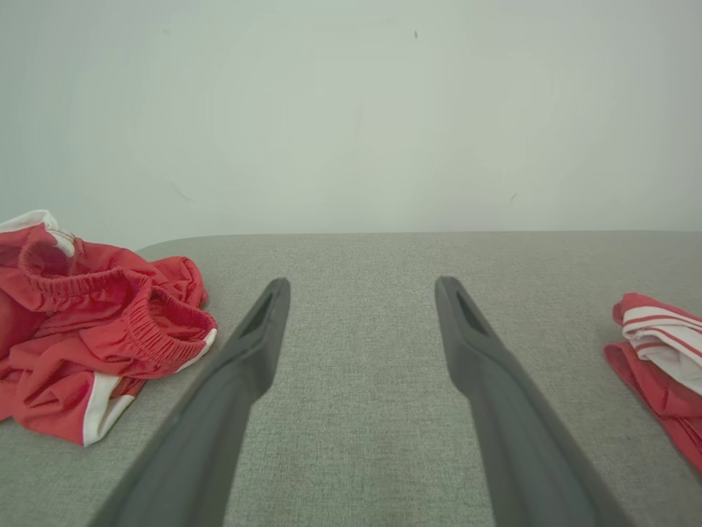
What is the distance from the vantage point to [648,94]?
1.754ft

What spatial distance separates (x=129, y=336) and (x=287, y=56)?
0.470m

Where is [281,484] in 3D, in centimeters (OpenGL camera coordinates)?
(-3.7, -12.0, -18.6)

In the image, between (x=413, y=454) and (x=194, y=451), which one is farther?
(x=413, y=454)

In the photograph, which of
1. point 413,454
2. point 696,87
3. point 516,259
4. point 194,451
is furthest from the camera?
point 696,87

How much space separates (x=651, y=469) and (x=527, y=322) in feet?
0.403

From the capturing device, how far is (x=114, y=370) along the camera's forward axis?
22.0 centimetres

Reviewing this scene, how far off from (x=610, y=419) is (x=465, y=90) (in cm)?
49.2

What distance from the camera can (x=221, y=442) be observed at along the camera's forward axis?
66 millimetres

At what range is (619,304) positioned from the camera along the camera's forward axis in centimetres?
25.2

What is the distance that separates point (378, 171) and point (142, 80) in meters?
0.389

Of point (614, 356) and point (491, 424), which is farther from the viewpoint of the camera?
point (614, 356)

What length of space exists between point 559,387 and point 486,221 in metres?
0.444

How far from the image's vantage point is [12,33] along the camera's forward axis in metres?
0.522

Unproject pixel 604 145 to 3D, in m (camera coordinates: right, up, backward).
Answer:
(0.415, 0.194, -0.568)

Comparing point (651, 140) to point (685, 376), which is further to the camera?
point (651, 140)

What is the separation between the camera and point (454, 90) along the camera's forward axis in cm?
54.2

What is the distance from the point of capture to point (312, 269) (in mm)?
375

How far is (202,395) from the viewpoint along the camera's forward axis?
0.221 ft

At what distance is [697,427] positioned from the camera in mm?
188

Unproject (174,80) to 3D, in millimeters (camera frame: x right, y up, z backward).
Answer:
(-268, 279, -546)

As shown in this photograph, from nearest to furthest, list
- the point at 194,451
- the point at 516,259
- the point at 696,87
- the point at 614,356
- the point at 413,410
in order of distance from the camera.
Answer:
the point at 194,451 → the point at 413,410 → the point at 614,356 → the point at 516,259 → the point at 696,87

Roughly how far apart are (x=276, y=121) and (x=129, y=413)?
0.469 meters
